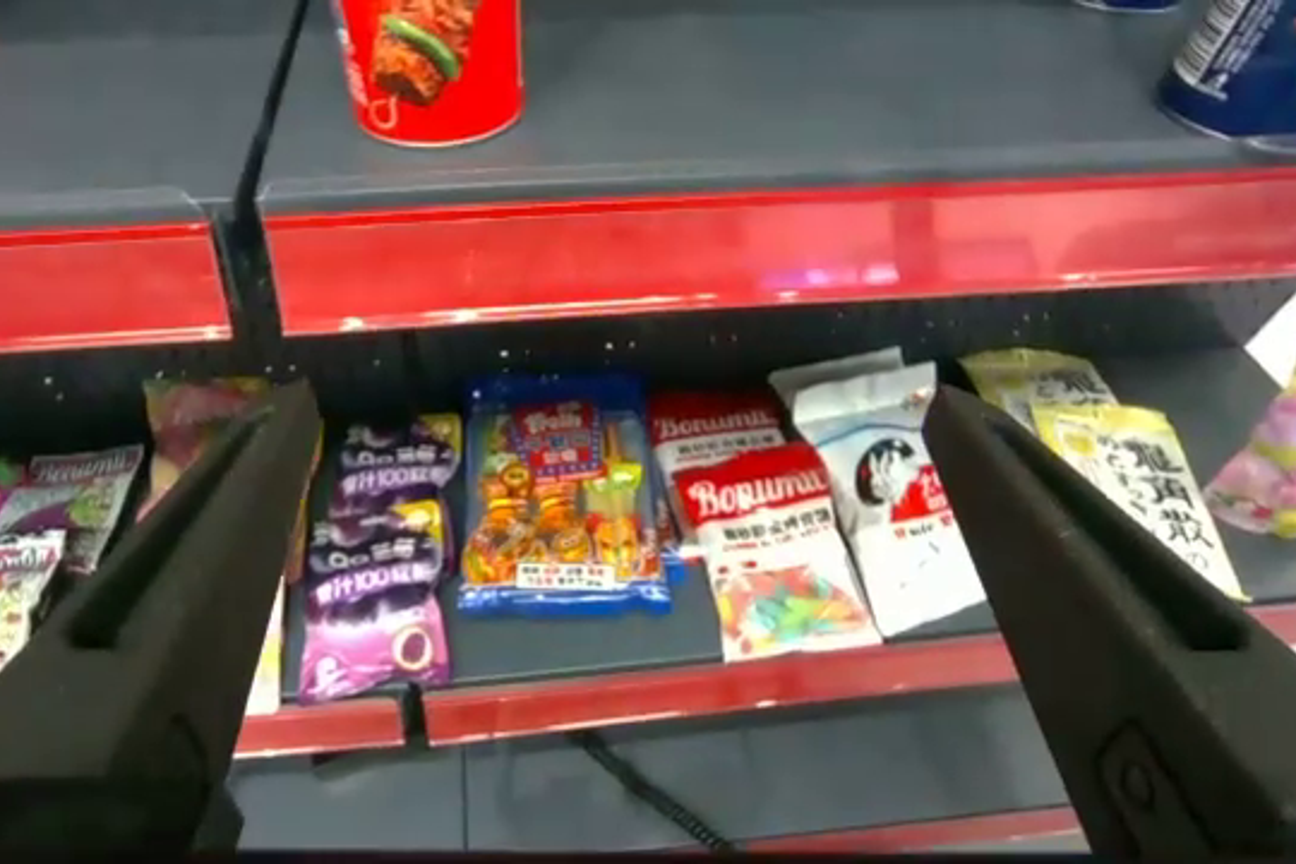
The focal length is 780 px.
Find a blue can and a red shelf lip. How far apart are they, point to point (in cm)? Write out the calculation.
Blue can: pixel (1249, 85), depth ≈ 31.3 cm
Red shelf lip: pixel (594, 255), depth ≈ 31.3 cm
Offset across the image ≈ 27.4 cm
Depth offset = 31.3 − 31.3 = 0.0 cm
Total distance = √(offset across the image² + depth offset²) = √(27.4² + 0.0²) = 27.4 cm
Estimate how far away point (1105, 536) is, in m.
0.09
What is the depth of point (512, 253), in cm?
31.0
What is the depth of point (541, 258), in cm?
31.2
